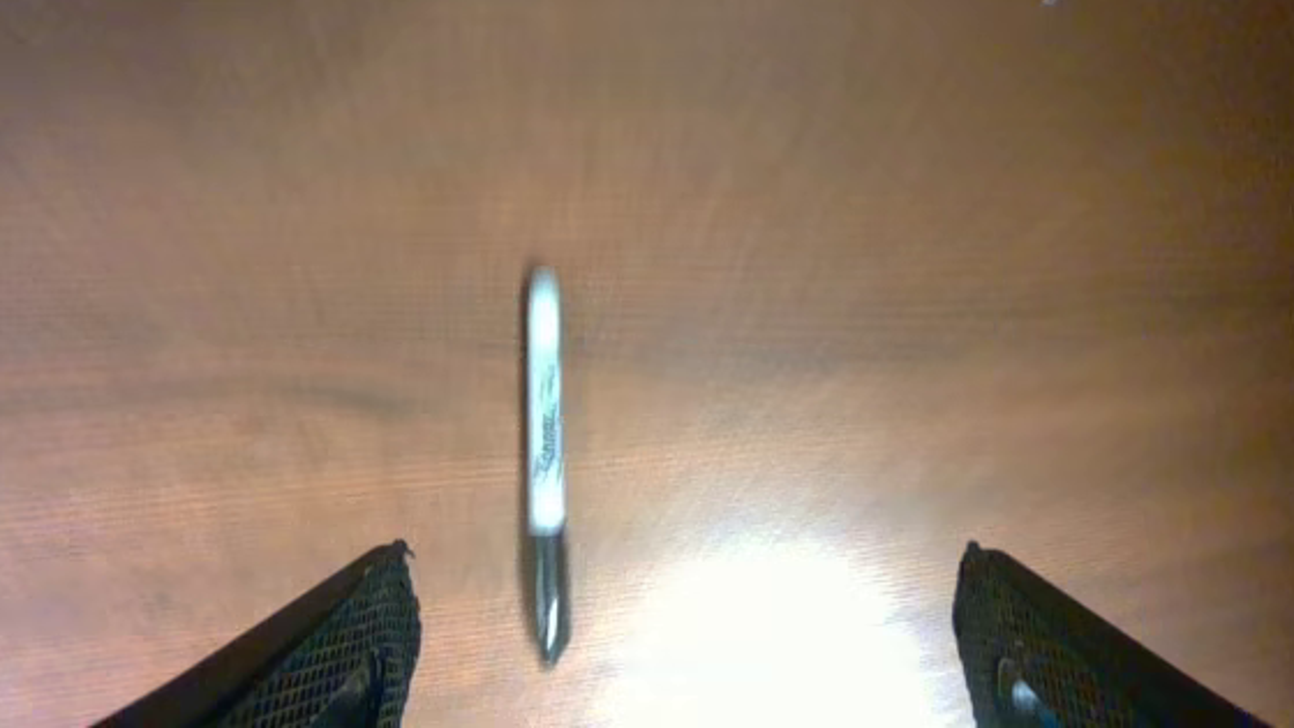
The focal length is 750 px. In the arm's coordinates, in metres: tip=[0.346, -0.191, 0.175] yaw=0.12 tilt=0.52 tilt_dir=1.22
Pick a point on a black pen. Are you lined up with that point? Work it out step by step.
Black pen: pixel (546, 419)
Spot straight below the gripper: (567, 419)
Offset right in the image ≈ -0.008 m
Offset up in the image ≈ 0.002 m
Image right, in the arm's axes = (cos(yaw), sin(yaw)) = (cos(0.12), sin(0.12)) = (0.993, 0.120)
Image up, in the arm's axes = (-sin(yaw), cos(yaw)) = (-0.120, 0.993)
Move = offset right × image right + offset up × image up = -0.008 × (0.993, 0.120) + 0.002 × (-0.120, 0.993) = (-0.008, 0.001) m
Target = tip + move = (0.346, -0.191) + (-0.008, 0.001) = (0.338, -0.190) m
Distance to move = √((-0.008)² + 0.001²) = 0.008 m
Lined up (within 0.02 m)? 0.008 < 0.02, so yes
